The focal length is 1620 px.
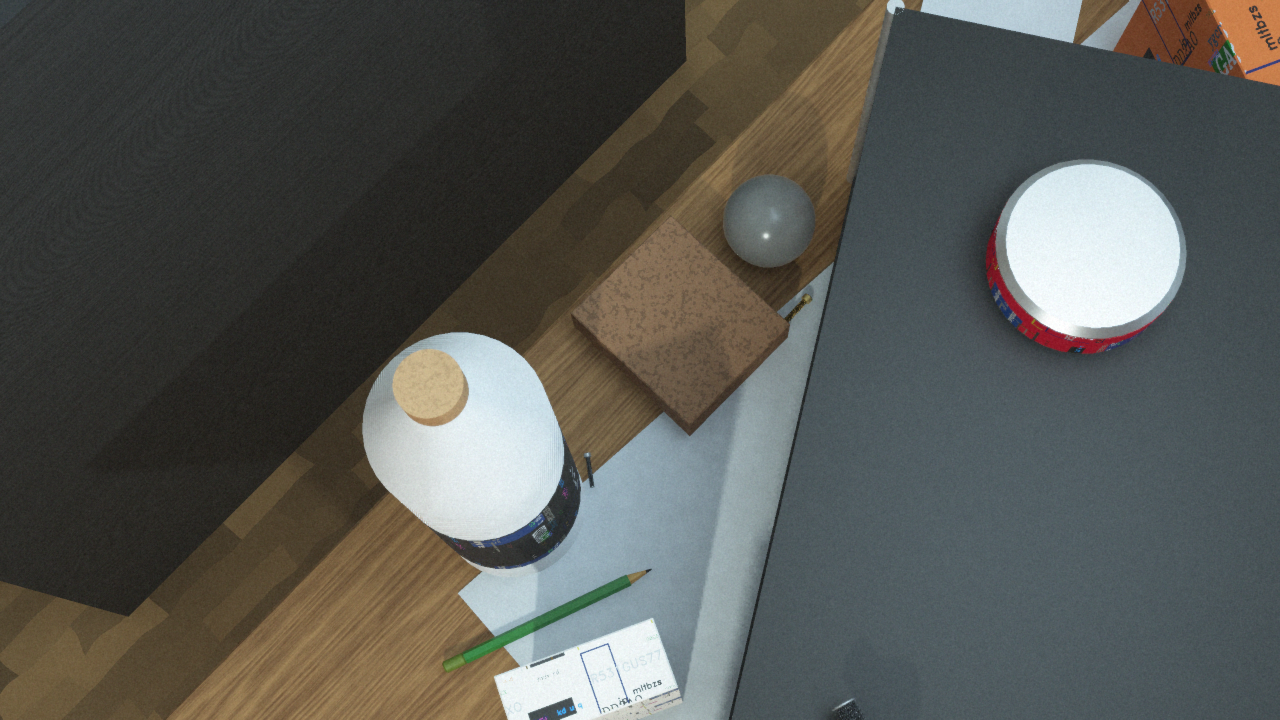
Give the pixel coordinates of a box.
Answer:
(680, 325)

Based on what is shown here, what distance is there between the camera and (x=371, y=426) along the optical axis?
74.3 centimetres

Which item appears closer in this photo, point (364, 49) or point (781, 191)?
point (781, 191)

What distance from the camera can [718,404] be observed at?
0.98 meters

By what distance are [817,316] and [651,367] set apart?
0.373 feet

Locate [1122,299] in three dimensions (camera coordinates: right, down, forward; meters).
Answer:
(0.214, -0.027, 0.718)

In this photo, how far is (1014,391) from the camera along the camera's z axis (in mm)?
746

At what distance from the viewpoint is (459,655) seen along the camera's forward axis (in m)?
0.95

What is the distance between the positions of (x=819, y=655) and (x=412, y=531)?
34.1 cm

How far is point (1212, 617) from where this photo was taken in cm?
71.7

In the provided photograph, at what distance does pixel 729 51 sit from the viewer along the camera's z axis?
1.82 meters

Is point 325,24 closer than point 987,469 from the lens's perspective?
No

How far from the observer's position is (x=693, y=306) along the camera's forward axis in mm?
974

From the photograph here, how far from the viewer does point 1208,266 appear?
757 mm

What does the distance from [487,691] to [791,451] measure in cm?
22.9

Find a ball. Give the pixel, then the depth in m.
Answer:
(769, 221), 0.963 m

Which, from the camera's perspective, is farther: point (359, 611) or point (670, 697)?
point (359, 611)

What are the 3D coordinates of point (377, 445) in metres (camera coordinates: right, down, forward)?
(-0.120, 0.039, 0.739)

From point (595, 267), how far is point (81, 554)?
2.000ft
